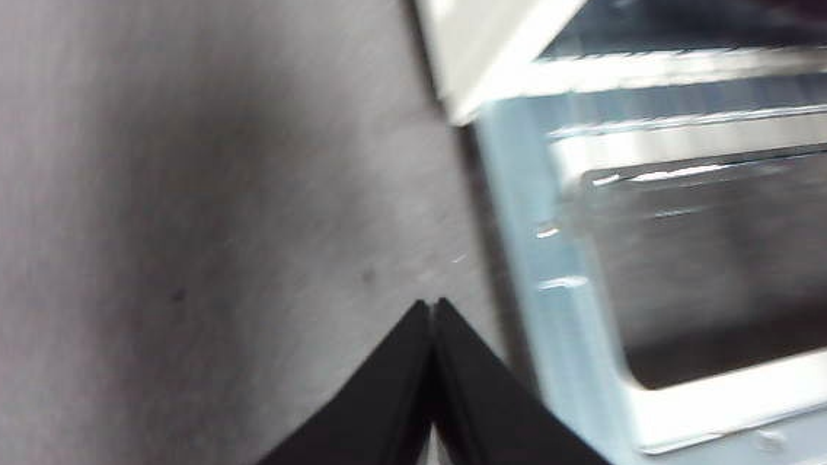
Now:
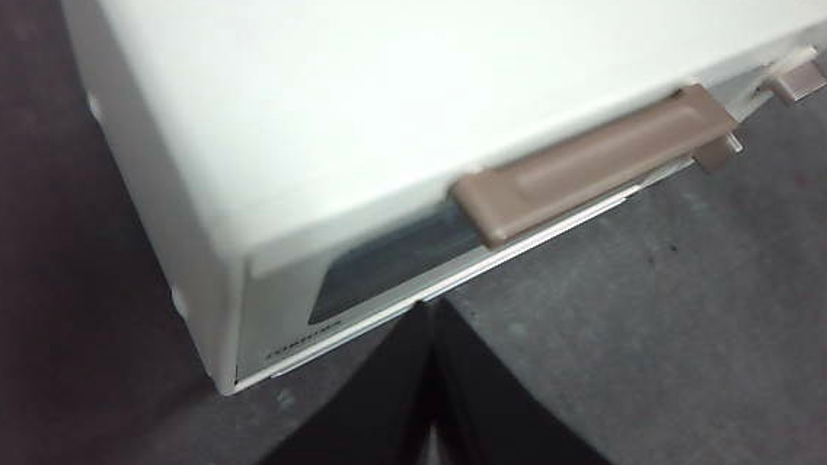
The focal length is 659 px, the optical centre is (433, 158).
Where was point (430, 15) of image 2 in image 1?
out of view
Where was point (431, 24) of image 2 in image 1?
out of view
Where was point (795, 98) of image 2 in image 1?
out of view
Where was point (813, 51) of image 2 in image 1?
out of view
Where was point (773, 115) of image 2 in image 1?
out of view
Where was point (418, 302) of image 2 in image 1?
on the gripper
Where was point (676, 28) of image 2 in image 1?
out of view
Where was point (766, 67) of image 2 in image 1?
out of view
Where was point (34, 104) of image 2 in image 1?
out of view
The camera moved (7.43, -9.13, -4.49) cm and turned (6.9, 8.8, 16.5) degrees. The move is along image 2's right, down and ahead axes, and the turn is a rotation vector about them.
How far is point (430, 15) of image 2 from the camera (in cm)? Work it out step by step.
Match in image 1: out of view, so can't triangulate
Estimated depth ~ 24.7 cm
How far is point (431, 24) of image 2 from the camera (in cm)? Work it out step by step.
Match in image 1: out of view, so can't triangulate
Estimated depth ~ 24.5 cm
